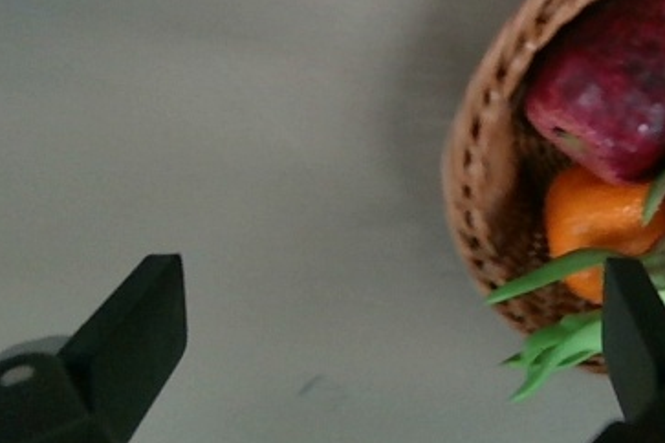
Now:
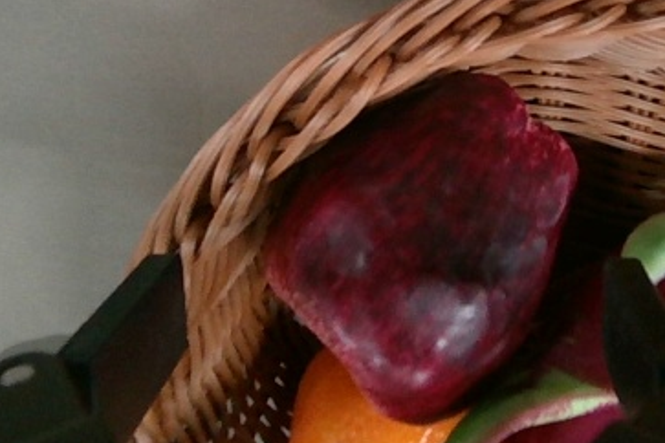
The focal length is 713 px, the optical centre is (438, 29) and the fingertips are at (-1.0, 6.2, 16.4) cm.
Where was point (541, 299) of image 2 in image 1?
out of view
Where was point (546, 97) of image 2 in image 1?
out of view
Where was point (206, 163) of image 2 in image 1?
[498, 48]
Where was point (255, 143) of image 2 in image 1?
[527, 31]
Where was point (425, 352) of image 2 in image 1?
[634, 131]
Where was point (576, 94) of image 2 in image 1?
out of view
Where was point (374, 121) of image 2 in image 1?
[586, 14]
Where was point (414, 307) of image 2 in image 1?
[625, 106]
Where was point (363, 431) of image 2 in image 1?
[599, 202]
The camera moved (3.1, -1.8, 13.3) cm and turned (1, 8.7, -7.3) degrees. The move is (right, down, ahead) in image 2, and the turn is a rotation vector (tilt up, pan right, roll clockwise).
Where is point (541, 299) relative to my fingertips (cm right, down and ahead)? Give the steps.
In image 1: out of view, so can't triangulate
Depth by eye ≈ 17.4 cm
Right of the camera = (x - centre x) · depth / focal length = (541 - 438) · 17.4 / 713 = 2.5 cm
Down from the camera = (y - centre y) · depth / focal length = (299 - 29) · 17.4 / 713 = 6.6 cm
Offset = (right, down, depth) - fingertips = (2.5, 6.6, 17.4) - (-1.0, 6.2, 16.4) = (3.5, 0.4, 1.0) cm
Between the fingers? maybe
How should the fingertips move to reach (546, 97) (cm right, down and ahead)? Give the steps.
In image 1: out of view, so can't triangulate
Depth by eye ≈ 22.5 cm
Right of the camera = (x - centre x) · depth / focal length = (546 - 438) · 22.5 / 713 = 3.4 cm
Down from the camera = (y - centre y) · depth / focal length = (97 - 29) · 22.5 / 713 = 2.1 cm
Offset = (right, down, depth) - fingertips = (3.4, 2.1, 22.5) - (-1.0, 6.2, 16.4) = (4.4, -4.1, 6.1) cm
Between the fingers? no
